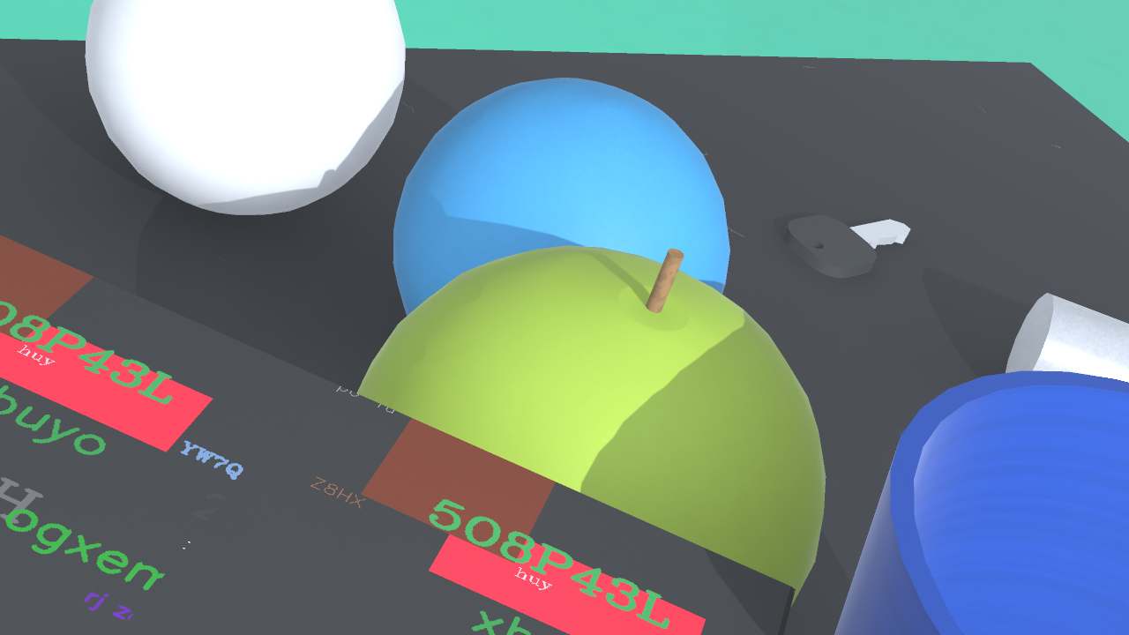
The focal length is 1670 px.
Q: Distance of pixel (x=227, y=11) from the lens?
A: 323 mm.
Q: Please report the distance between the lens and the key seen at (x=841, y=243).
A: 434 mm.
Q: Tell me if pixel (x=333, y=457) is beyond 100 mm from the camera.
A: Yes.
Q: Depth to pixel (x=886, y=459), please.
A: 368 mm.
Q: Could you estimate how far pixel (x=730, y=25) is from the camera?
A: 2943 mm.
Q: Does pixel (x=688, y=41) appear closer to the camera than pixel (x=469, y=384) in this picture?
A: No.
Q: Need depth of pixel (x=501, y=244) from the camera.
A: 302 mm.
